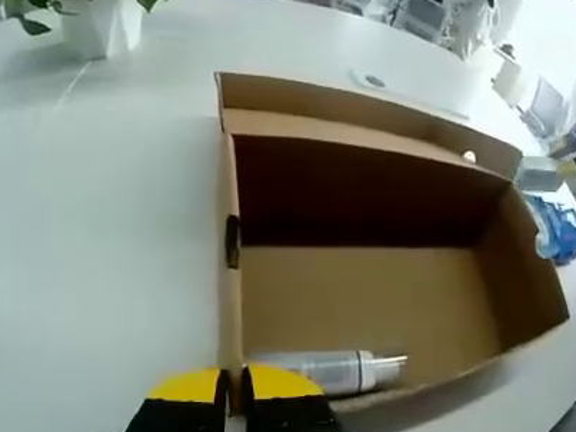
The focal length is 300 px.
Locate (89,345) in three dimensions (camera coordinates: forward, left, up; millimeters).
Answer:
(157, 131, -88)

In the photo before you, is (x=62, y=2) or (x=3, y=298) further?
(x=62, y=2)

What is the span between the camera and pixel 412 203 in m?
0.253

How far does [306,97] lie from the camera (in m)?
0.326

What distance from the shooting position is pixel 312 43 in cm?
55.5

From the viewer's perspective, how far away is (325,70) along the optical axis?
477 mm

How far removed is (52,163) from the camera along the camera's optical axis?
236 mm

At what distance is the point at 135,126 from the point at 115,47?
227 millimetres

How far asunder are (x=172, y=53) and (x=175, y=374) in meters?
0.461

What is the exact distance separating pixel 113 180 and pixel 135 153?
0.133 feet

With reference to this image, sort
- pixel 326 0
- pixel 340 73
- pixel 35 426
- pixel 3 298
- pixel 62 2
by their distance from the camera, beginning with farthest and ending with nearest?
1. pixel 326 0
2. pixel 340 73
3. pixel 62 2
4. pixel 3 298
5. pixel 35 426

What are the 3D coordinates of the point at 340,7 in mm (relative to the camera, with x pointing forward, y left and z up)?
(2289, -575, 1909)

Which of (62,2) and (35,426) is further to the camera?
(62,2)

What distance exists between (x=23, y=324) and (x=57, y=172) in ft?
0.512

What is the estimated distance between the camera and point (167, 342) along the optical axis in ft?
0.578

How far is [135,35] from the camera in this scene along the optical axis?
0.406 m

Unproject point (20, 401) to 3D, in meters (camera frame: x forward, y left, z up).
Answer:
(0.114, 0.176, -0.127)

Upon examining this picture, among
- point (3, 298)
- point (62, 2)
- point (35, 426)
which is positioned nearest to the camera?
point (35, 426)

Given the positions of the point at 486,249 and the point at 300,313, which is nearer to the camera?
the point at 300,313

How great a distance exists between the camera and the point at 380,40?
723mm

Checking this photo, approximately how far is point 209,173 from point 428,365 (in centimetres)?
25.9

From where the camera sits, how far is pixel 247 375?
0.096 m

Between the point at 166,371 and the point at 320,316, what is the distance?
4.56 inches
